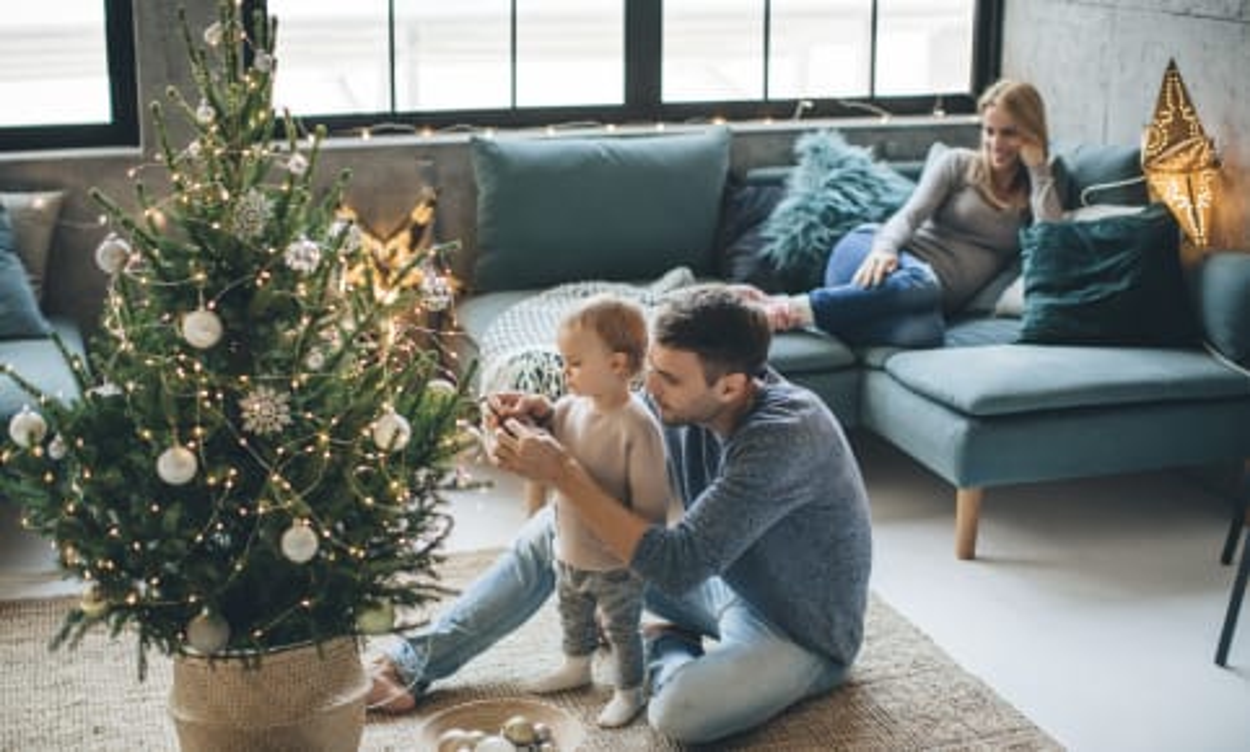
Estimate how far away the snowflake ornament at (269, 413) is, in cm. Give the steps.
Edges: (240, 409), (290, 409)
Real span ≈ 7.6 cm
Apparent span = 290 − 240 = 50 px
Focal length ≈ 1840 px
Depth = focal length × real span ÷ apparent span = 1840 × 7.6 ÷ 50 = 279.7 cm
